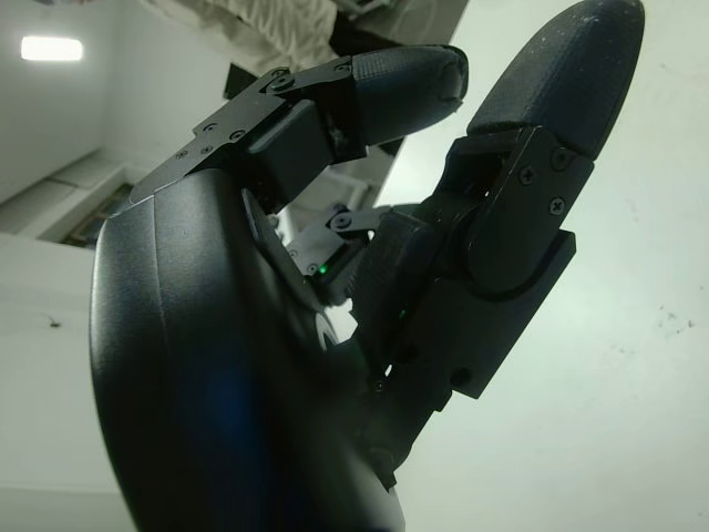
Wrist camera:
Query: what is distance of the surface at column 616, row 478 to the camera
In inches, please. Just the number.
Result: 7
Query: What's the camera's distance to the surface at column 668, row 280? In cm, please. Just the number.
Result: 19
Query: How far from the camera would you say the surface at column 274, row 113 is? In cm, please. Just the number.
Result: 9
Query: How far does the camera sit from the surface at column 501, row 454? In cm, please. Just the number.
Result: 26
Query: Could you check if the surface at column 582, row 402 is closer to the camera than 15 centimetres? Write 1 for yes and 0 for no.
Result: 0
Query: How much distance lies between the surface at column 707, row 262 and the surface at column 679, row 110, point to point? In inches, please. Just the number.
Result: 4
